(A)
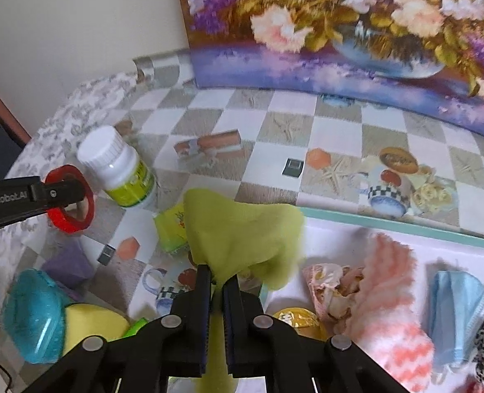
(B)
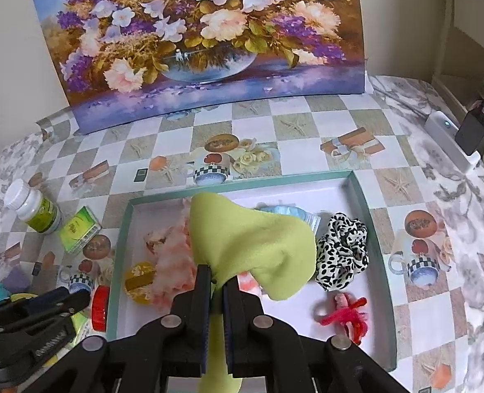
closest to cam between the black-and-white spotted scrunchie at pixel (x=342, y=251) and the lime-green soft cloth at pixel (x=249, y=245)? lime-green soft cloth
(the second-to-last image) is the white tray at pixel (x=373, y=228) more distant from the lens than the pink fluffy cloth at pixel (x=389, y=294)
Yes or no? yes
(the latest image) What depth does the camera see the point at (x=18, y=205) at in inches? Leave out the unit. 10.6
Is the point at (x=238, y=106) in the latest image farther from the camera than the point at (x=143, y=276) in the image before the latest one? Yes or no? yes
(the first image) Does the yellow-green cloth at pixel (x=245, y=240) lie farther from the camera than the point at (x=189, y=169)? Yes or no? no
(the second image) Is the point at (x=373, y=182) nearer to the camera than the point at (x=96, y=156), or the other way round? point at (x=373, y=182)
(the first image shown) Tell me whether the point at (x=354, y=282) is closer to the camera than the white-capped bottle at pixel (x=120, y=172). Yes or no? yes
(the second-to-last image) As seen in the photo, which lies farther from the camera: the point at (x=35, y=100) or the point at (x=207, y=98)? point at (x=35, y=100)
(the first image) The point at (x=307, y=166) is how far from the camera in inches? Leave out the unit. 11.2
